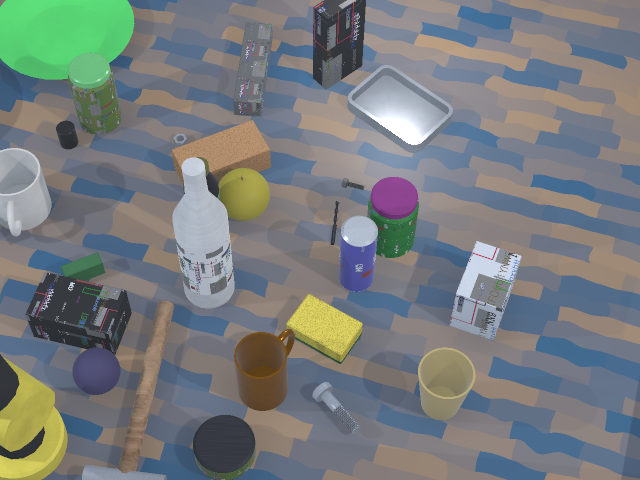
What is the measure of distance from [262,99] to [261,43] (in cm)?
11.2

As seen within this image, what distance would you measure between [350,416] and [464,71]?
2.246 feet

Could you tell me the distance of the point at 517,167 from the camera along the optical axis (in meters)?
1.877

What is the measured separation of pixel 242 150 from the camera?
6.004 ft

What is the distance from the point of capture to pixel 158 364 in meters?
1.653

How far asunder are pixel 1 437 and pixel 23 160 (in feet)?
1.692

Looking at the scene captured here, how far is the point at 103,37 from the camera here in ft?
6.620

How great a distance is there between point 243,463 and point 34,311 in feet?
1.220

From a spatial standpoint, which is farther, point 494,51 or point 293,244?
point 494,51

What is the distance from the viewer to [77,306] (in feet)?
5.411

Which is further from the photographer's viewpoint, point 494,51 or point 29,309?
point 494,51

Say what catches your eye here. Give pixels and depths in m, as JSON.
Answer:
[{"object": "box", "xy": [78, 313], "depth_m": 1.643}, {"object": "jar", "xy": [394, 215], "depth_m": 1.681}]

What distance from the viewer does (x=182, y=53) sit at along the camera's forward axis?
200.5cm

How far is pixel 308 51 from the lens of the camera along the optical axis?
2.010m

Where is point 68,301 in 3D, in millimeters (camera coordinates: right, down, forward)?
(-359, 88, 1654)

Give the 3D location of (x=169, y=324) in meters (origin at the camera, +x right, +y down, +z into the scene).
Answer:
(-0.220, 0.124, 1.694)

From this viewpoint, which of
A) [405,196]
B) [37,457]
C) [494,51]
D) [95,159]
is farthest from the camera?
[494,51]

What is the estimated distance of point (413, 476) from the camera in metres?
1.585
